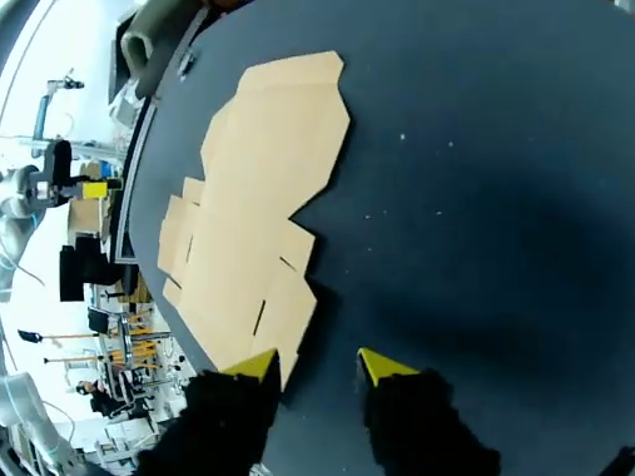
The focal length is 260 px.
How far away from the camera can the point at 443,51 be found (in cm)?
16.0

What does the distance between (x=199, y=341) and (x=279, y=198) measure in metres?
0.246

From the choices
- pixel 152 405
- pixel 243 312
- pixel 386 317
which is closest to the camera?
pixel 386 317

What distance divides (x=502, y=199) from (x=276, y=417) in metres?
0.296

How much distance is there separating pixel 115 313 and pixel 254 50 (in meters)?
1.841

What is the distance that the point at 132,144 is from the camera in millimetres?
1078

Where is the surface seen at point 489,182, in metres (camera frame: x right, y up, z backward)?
(0.112, 0.038, -0.143)

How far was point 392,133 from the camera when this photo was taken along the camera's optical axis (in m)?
0.188

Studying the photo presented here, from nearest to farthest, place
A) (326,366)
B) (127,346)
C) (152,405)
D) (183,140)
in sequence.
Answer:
(326,366)
(183,140)
(127,346)
(152,405)

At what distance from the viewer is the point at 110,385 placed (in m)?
1.998

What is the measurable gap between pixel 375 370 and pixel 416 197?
0.126 m

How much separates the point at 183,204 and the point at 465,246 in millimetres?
403

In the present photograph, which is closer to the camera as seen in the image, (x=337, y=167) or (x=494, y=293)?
(x=494, y=293)

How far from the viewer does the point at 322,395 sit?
20.7cm

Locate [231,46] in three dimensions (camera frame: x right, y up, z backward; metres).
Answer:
(-0.166, 0.374, -0.392)

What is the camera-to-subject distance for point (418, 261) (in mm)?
170

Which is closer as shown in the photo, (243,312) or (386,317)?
(386,317)

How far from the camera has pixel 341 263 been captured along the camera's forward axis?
208 mm

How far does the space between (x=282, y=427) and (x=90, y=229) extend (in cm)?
193.6

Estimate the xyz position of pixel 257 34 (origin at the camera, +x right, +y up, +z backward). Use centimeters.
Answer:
(-10.0, 34.6, -33.8)

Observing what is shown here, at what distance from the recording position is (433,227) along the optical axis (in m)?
0.165

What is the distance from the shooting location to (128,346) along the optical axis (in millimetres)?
1300

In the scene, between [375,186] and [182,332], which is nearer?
[375,186]
